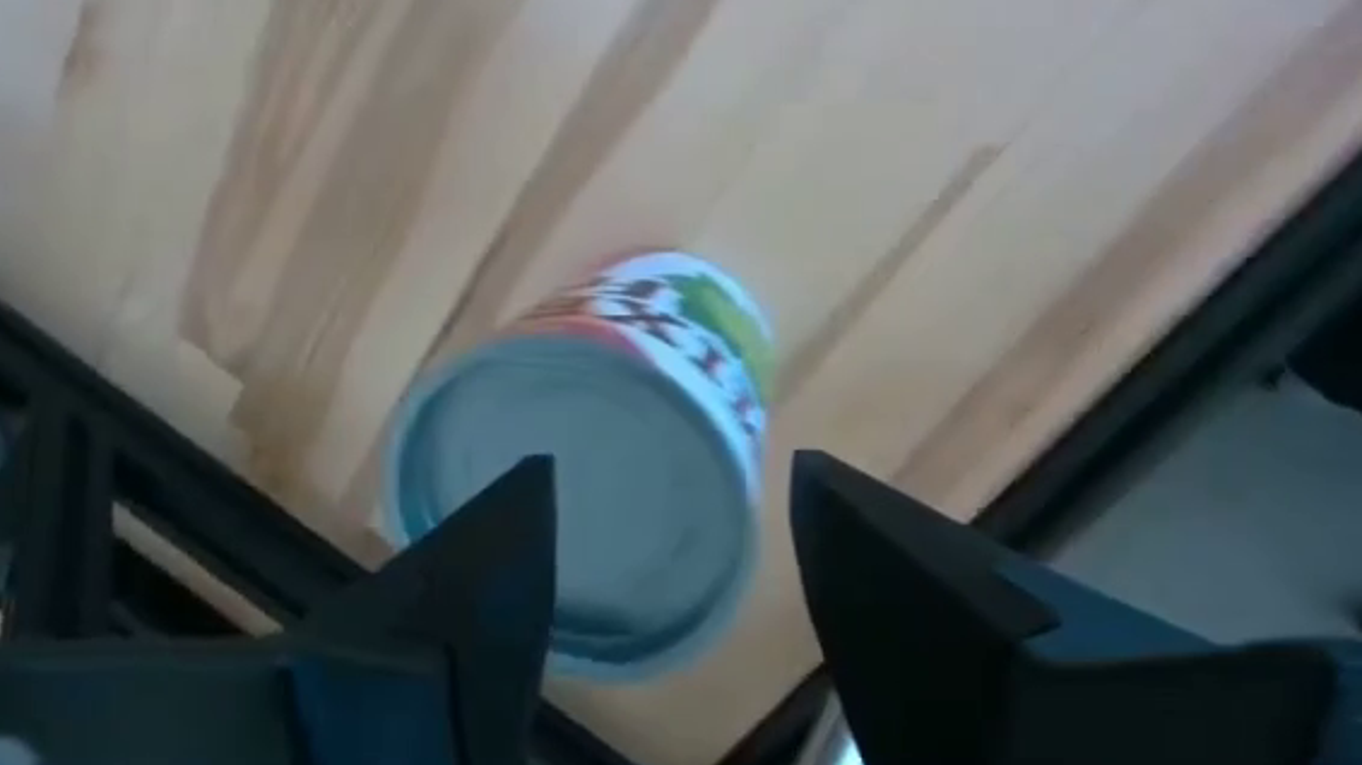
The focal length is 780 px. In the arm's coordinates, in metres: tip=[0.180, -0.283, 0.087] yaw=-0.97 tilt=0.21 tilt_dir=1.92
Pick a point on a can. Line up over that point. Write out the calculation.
Can: at (578, 477)
Spot straight below the gripper: (681, 449)
Gap right in the picture ≈ -0.017 m
Gap up in the picture ≈ -0.008 m
Picture right, in the arm's axes = (cos(yaw), sin(yaw)) = (cos(-0.97), sin(-0.97)) = (0.565, -0.825)
Picture up, in the arm's axes = (-sin(yaw), cos(yaw)) = (0.825, 0.565)
Move = gap right * picture right + gap up * picture up = -0.017 * (0.565, -0.825) + (-0.008) * (0.825, 0.565) = (-0.016, 0.010) m
New position = tip + move = (0.180, -0.283) + (-0.016, 0.010) = (0.164, -0.273) m
Length of the move = sqrt((-0.016)^2 + 0.010^2) = 0.019 m
Lined up to begin with (within 0.02 m)? 0.019 < 0.02, so yes
